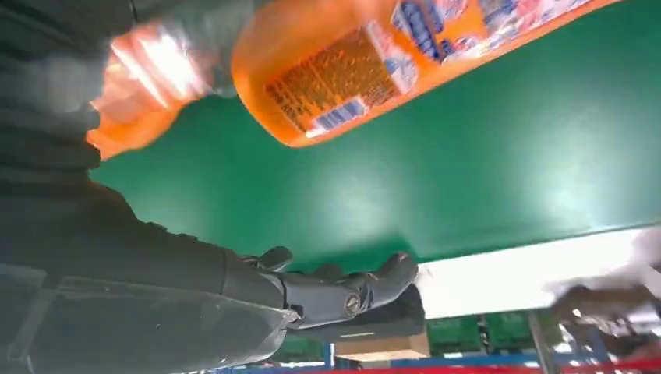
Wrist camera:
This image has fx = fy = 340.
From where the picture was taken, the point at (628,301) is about 84.2 centimetres away.
